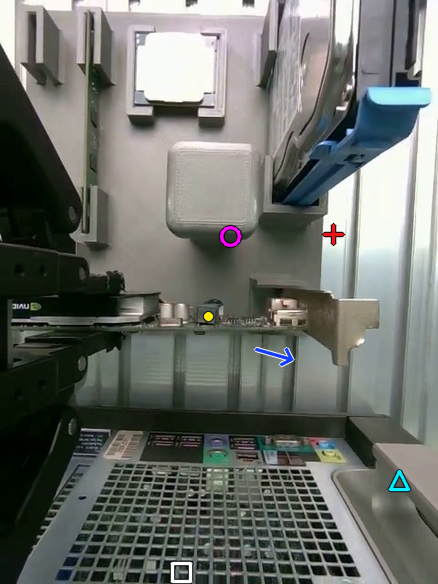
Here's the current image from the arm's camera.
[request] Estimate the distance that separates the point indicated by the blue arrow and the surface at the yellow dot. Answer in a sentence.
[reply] The point indicated by the blue arrow and the surface at the yellow dot sit about 0.123 m from each other.
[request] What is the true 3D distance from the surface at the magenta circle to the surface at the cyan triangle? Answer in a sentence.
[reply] The surface at the cyan triangle lies at a distance from the surface at the magenta circle of about 0.155 m.
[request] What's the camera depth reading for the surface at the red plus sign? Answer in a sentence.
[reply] The surface at the red plus sign appears at a camera distance of 0.255 m.
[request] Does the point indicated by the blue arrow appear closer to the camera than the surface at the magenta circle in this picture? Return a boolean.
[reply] false
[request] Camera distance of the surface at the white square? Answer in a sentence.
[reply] The camera sees the surface at the white square at a depth of 0.131 m.
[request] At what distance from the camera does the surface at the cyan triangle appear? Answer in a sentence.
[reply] The camera sees the surface at the cyan triangle at a depth of 0.179 m.
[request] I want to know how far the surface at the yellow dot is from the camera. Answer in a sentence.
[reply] Measured from the camera, the surface at the yellow dot is 0.154 m away.
